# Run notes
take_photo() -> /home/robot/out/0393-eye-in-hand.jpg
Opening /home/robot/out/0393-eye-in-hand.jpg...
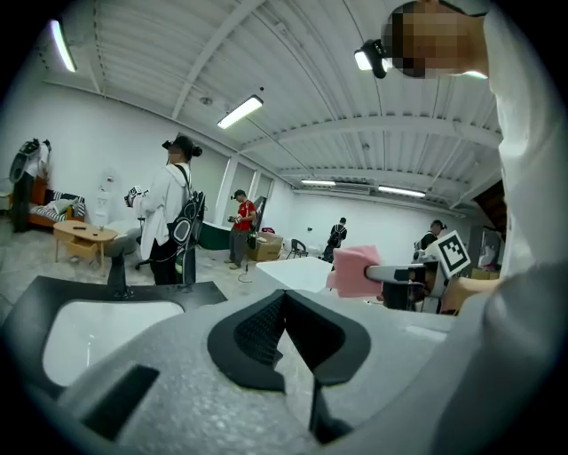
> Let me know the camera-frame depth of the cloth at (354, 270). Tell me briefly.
0.8 feet or so.
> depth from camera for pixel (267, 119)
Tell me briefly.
7.2 feet from the camera.
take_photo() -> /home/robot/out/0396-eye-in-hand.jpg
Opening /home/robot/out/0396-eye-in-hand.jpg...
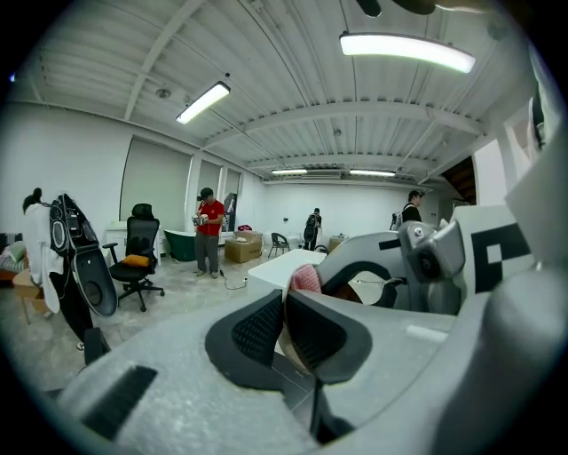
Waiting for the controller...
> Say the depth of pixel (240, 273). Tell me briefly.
Around 7.9 feet.
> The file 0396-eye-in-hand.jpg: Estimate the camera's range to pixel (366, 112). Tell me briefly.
About 4.4 feet.
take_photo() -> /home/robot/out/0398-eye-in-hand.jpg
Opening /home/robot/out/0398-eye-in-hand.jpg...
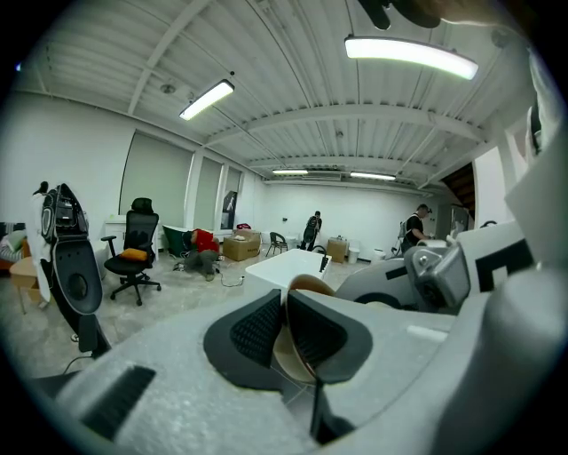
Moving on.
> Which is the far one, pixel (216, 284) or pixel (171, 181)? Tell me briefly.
That would be pixel (171, 181).
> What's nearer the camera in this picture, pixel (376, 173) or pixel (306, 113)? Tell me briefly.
Pixel (306, 113) is closer to the camera.
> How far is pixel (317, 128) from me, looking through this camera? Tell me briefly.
Maybe 7.5 feet.
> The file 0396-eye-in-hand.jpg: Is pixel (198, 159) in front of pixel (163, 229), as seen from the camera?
No.
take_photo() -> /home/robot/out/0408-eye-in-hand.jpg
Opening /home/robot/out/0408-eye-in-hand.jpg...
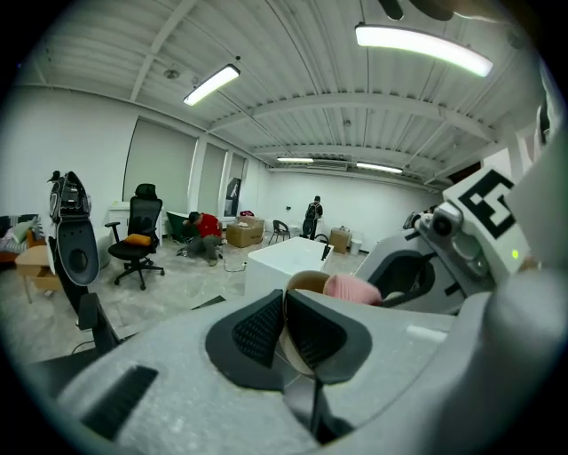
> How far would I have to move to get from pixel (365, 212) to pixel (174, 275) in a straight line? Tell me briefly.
I get 17.0 feet.
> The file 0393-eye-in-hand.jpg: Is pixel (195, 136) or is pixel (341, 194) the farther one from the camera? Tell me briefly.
The more distant is pixel (341, 194).
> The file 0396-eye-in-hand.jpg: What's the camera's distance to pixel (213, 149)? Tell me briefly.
About 10.3 feet.
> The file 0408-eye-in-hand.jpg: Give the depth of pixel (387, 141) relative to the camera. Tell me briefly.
Estimated at 7.4 feet.
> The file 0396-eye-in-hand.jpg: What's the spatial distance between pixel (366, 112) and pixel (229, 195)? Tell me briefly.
Roughly 14.0 feet.
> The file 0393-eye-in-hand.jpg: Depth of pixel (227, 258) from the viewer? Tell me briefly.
It's about 9.2 feet away.
